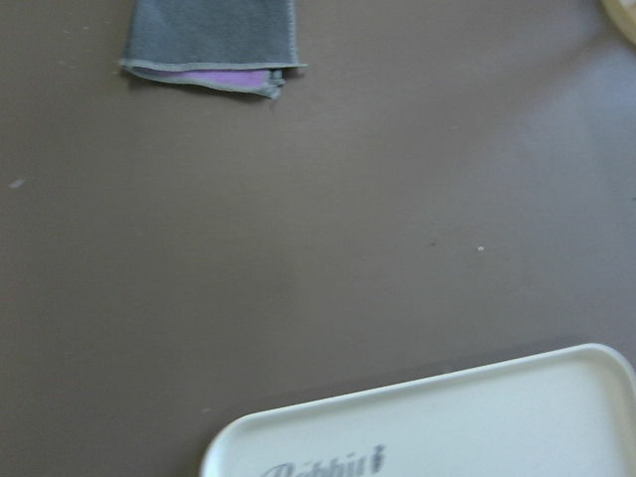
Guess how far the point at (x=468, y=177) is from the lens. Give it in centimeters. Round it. about 37 cm
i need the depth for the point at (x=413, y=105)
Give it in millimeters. about 380 mm
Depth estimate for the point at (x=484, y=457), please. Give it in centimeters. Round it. about 31 cm
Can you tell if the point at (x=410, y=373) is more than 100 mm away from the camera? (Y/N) Y
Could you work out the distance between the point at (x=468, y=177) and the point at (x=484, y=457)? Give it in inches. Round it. about 8 in
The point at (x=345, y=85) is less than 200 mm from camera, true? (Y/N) N
